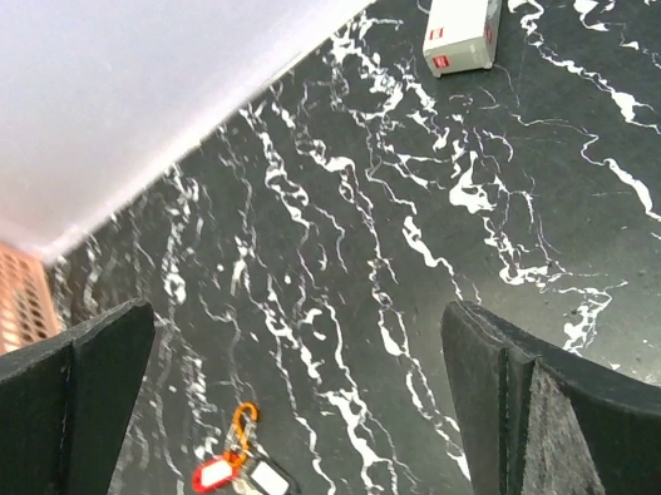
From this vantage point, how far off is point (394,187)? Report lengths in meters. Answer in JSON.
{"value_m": 0.430}
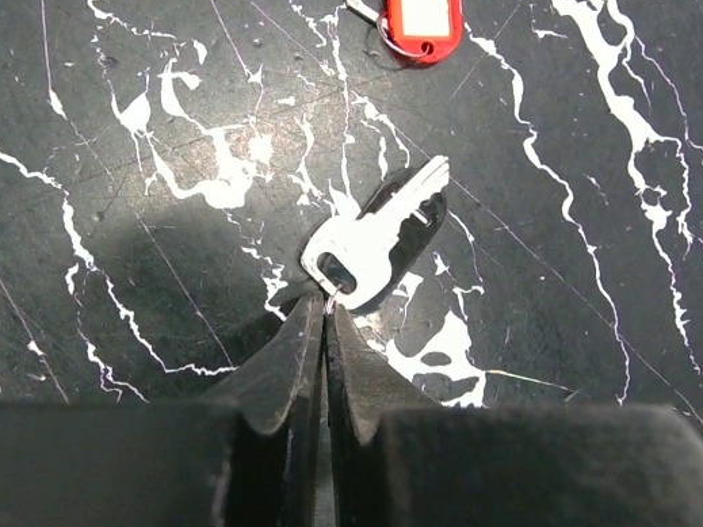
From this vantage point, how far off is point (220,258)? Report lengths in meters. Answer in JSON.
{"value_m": 0.145}
